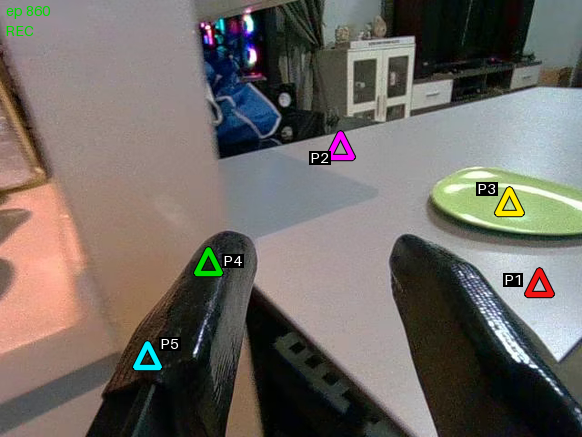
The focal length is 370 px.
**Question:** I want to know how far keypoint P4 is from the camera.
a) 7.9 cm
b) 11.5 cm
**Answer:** a) 7.9 cm

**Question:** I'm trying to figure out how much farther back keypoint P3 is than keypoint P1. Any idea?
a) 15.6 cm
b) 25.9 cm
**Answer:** a) 15.6 cm

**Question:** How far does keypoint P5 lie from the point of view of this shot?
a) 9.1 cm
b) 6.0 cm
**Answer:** b) 6.0 cm

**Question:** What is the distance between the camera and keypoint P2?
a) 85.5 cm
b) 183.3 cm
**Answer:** a) 85.5 cm

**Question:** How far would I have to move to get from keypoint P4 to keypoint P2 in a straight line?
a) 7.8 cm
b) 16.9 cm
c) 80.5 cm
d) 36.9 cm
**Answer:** c) 80.5 cm

